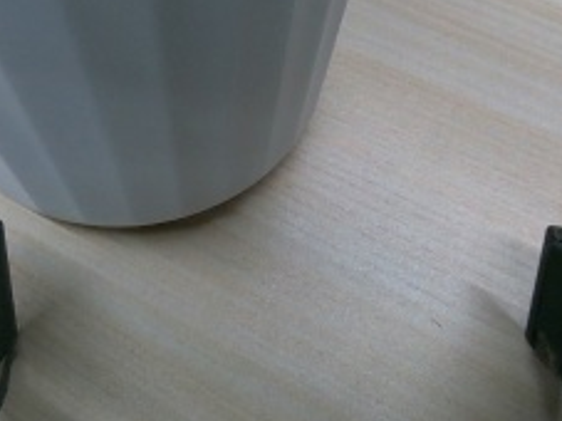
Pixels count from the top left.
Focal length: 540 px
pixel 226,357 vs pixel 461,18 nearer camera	pixel 226,357
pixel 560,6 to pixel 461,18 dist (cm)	3
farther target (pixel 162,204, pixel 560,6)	pixel 560,6
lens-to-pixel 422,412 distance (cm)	12
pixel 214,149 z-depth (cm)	10
